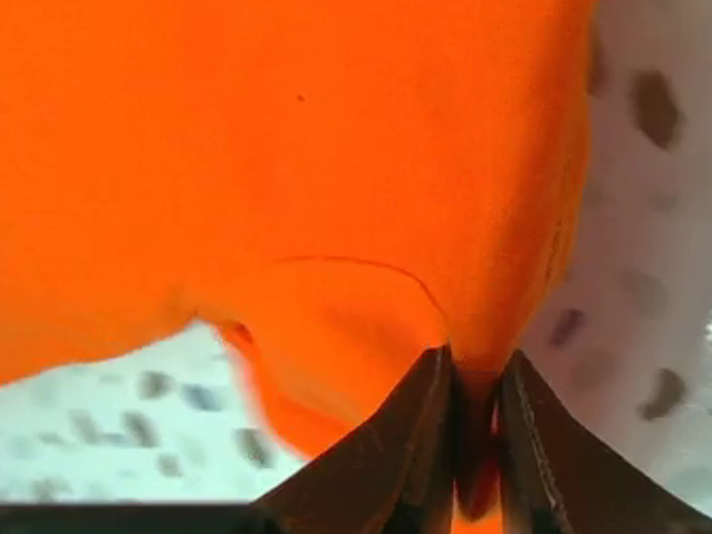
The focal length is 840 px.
What's the depth to the spot at pixel [246, 244]? In inches, please.

Maybe 11.5in.

Depth to the spot at pixel [626, 505], please. In inches, please.

Close to 3.0in.

Could you estimate how much farther the spot at pixel [276, 329] is from the camera than the spot at pixel [410, 7]? In inches, please.

Around 2.0in deeper.

What's the distance to the spot at pixel [128, 83] from the camera position? In inches, please.

It's roughly 12.0in from the lens.

please estimate depth for the spot at pixel [335, 276]
In inches, please.

Approximately 10.8in.

Give the depth of the spot at pixel [325, 299] relative to the camera. In inches, please.

Approximately 10.9in.

Estimate, in the real 3D scene, the distance from the spot at pixel [410, 7] to the spot at pixel [626, 505]. In inches, please.

approx 7.5in

distance from the spot at pixel [246, 244] to the spot at pixel [335, 276]? In inches, please.

Straight line: 1.5in.

